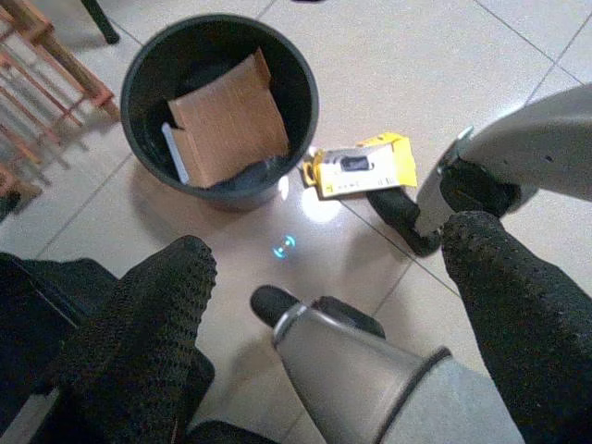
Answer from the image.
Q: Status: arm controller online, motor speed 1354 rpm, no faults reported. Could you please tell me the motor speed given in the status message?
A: The motor speed is 1354 rpm.
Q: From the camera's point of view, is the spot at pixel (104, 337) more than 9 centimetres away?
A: No
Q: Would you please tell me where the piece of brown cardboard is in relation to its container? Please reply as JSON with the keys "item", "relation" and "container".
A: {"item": "brown cardboard", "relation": "in", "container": "bin"}
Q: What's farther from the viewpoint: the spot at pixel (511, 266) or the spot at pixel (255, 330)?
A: Probably the spot at pixel (255, 330).
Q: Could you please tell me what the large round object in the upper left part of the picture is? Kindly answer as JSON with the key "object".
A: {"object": "black bin"}
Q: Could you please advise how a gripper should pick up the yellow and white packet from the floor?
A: Pinch it gently by an edge.
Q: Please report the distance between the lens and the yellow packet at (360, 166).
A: Depth: 68.2 centimetres.
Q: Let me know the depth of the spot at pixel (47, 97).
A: Maybe 64.9 centimetres.
